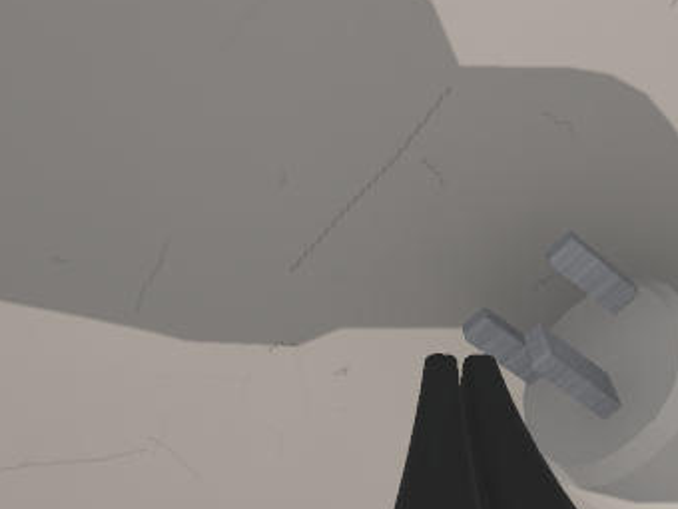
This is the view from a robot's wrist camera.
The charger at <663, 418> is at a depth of 12 cm.
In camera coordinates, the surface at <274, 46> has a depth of 13 cm.
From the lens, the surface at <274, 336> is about 16 cm away.
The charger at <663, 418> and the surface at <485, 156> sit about 5 cm from each other.
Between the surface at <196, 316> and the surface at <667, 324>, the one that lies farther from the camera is the surface at <196, 316>.
